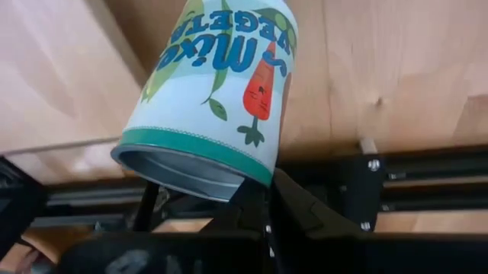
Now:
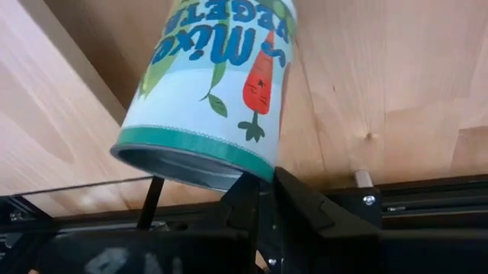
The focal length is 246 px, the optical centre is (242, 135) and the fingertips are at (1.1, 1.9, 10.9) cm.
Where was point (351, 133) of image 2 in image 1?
[363, 98]
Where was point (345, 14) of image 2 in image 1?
out of view
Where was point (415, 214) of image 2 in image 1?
[415, 181]
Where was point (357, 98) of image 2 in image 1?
[374, 59]
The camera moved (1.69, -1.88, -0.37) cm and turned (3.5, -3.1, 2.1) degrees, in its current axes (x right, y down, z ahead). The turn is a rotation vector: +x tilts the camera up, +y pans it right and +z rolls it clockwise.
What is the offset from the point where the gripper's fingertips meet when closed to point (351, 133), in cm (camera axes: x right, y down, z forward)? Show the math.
Match in image 1: (363, 98)
Lens distortion: small
Corrected for the turn = (363, 98) rotated by (-3.5, 3.1, -2.1) degrees = (378, 108)
Parallax in x = 378 - 351 = 27 px
Pixels from centre = 378 - 242 = 136 px
Depth = (focal length · move right - pixels from centre · move ahead) / parallax = (246 · 1.69 - 136 · (-0.37)) / 27 = (415.74 - (-50.32)) / 27 = 466.06 / 27 = 17.3 cm
Right of the camera = (x - centre x) · depth / focal length = (351 - 242) · 17.3 / 246 = 7.7 cm
Down from the camera = (y - centre y) · depth / focal length = (133 - 135) · 17.3 / 246 = -0.1 cm
From the fingertips = (right, down, depth) - fingertips = (7.7, -0.1, 17.3) - (1.1, 1.9, 10.9) = (6.6, -2.0, 6.4) cm
Between the fingers? no
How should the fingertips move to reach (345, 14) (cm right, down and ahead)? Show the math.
Match in image 1: out of view, so can't triangulate
Estimated depth ≈ 13.0 cm
Right of the camera = (x - centre x) · depth / focal length = (345 - 242) · 13.0 / 246 = 5.4 cm
Down from the camera = (y - centre y) · depth / focal length = (14 - 135) · 13.0 / 246 = -6.4 cm
From the fingertips = (right, down, depth) - fingertips = (5.4, -6.4, 13.0) - (1.1, 1.9, 10.9) = (4.3, -8.3, 2.1) cm
Between the fingers? no
